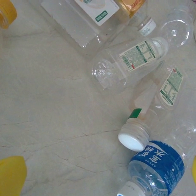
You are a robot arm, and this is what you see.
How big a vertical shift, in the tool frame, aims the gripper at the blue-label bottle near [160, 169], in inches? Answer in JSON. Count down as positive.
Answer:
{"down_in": 3.4}
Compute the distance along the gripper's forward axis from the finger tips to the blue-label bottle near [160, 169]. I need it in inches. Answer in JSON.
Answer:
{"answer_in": 2.9}
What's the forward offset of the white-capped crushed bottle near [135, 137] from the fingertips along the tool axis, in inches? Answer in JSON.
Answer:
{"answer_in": 4.0}
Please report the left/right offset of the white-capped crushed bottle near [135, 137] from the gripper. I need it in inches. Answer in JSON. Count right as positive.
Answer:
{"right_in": 1.3}
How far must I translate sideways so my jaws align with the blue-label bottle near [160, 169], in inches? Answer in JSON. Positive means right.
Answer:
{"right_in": 2.5}
